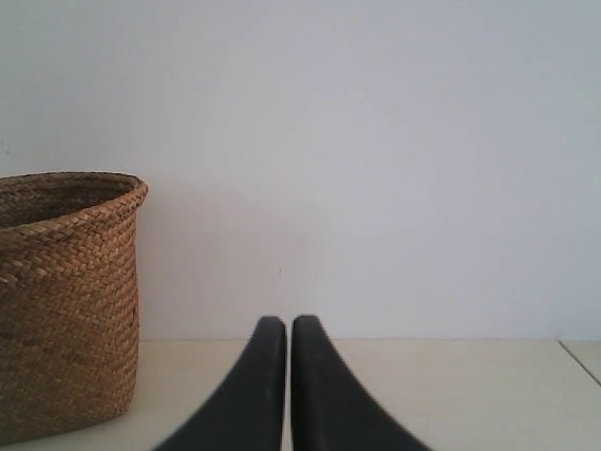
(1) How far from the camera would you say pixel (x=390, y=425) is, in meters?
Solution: 0.076 m
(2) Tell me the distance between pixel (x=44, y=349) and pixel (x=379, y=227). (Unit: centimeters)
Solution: 39.0 cm
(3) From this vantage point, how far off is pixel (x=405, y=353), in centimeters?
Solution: 69.7 cm
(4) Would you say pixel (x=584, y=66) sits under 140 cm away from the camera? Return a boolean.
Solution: true
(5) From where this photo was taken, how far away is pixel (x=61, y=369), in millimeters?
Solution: 496 mm
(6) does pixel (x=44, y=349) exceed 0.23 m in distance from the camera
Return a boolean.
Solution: true
